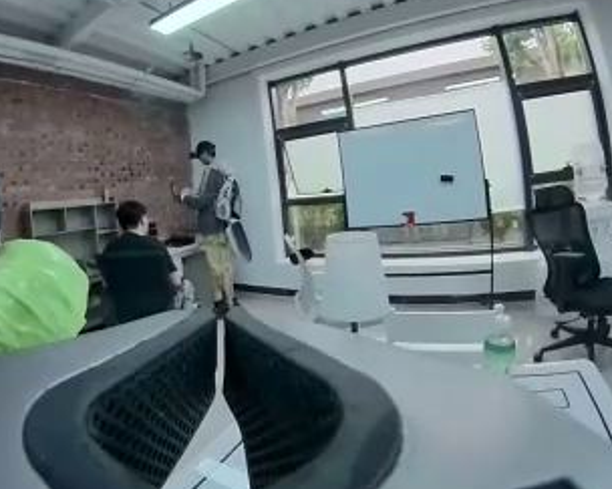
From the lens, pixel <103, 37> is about 1.96m away.
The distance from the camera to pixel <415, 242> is 3.37m.
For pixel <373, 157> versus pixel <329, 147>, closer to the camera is pixel <373, 157>.
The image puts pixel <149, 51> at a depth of 2.47m.
